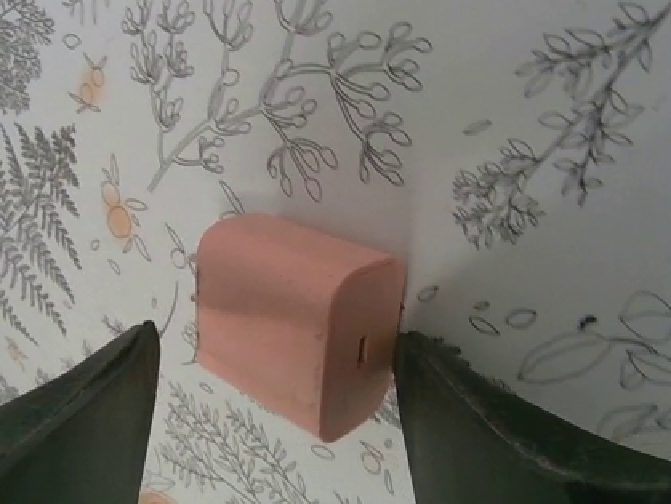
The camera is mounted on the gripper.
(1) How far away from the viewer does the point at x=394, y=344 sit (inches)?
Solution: ~6.0 in.
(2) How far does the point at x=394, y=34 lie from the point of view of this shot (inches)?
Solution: ~5.3 in.
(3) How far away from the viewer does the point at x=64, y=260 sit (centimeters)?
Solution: ~23.7 cm.
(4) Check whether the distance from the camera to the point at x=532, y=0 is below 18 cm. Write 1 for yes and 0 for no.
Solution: 1
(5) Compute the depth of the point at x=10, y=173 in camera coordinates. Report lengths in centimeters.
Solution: ~24.6 cm.
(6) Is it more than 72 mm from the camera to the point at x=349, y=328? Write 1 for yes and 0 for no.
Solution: 1
